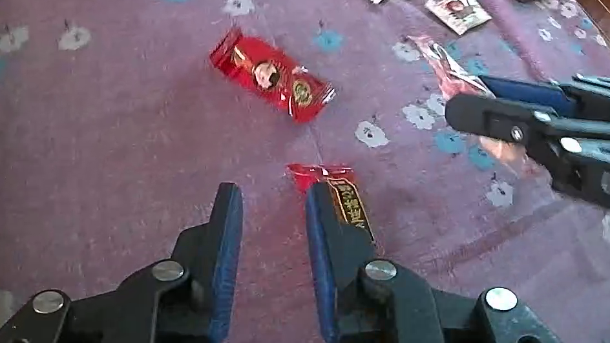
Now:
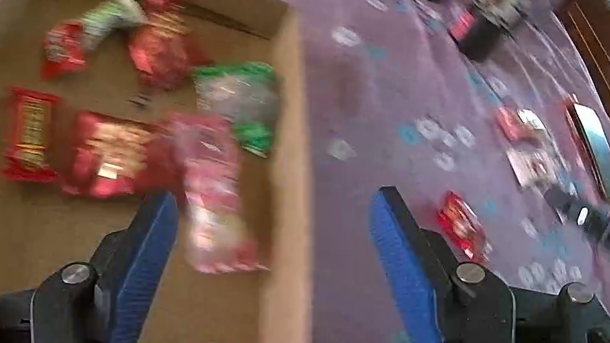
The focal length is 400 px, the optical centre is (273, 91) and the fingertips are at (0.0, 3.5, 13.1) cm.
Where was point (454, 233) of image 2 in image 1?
[256, 86]
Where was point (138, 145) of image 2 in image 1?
out of view
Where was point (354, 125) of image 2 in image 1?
[97, 7]
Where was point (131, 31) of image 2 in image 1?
out of view
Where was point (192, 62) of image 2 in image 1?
out of view
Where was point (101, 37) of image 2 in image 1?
out of view
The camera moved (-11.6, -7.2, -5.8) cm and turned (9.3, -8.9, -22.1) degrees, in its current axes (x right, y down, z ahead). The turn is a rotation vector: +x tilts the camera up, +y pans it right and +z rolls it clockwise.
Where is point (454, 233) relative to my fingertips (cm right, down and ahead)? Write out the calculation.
Same point in image 1: (256, 86)
Lens distortion: too large to triangulate
Estimated depth ≈ 26.1 cm
Right of the camera ≈ 13.4 cm
Down from the camera ≈ 10.6 cm
Offset = (right, down, depth) − fingertips = (13.4, 10.6, 26.1) − (0.0, 3.5, 13.1) = (13.4, 7.1, 13.0) cm
If I closed now, would that point be between the fingertips? no
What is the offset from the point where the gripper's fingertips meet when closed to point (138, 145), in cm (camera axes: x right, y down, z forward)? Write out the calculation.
Same point in image 1: out of view, so can't triangulate
Estimated depth ≈ 20.0 cm
Right of the camera ≈ -7.1 cm
Down from the camera ≈ 2.8 cm
Offset = (right, down, depth) − fingertips = (-7.1, 2.8, 20.0) − (0.0, 3.5, 13.1) = (-7.1, -0.7, 6.9) cm
If I closed now, would that point be between the fingertips? no
